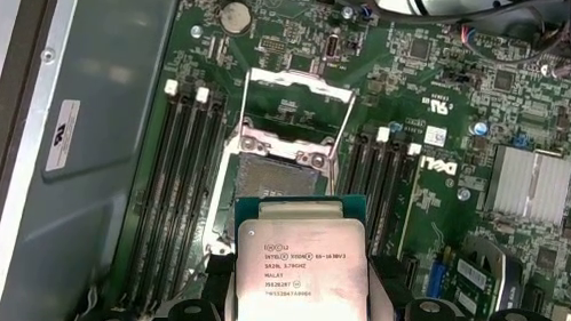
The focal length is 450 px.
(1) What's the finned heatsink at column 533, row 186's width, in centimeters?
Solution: Probably around 4.7 cm.
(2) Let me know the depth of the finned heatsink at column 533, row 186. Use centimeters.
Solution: Somewhere near 28.0 cm.
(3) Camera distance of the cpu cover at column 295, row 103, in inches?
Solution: About 11.7 in from the camera.
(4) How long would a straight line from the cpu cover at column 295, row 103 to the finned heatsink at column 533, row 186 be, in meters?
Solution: I get 0.158 m.
